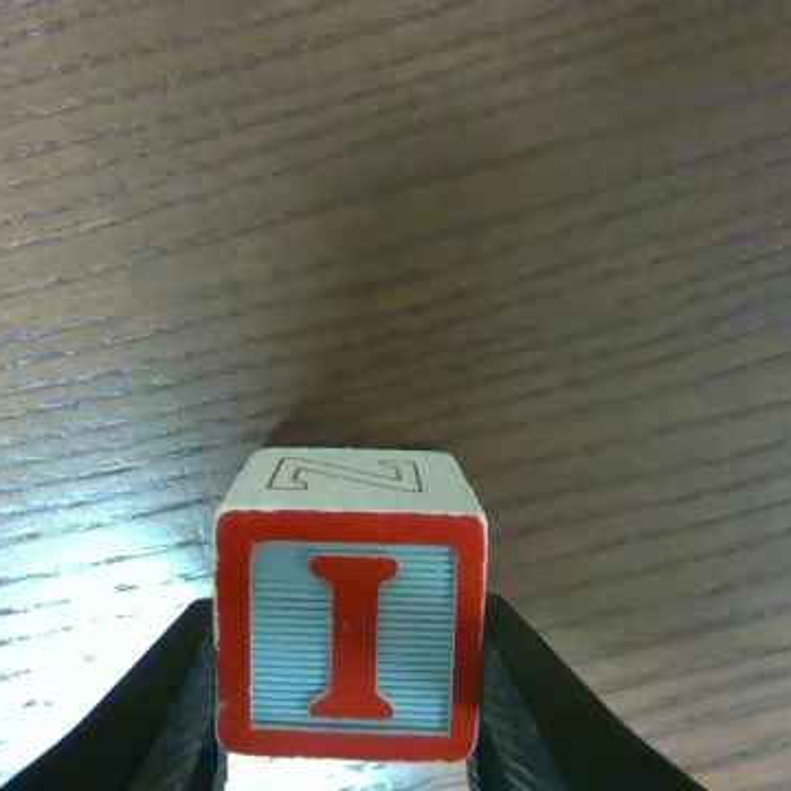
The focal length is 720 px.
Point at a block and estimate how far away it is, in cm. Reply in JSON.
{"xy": [350, 526], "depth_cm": 7.9}
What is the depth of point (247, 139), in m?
0.10
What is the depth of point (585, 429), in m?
0.10
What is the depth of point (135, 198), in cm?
10.4
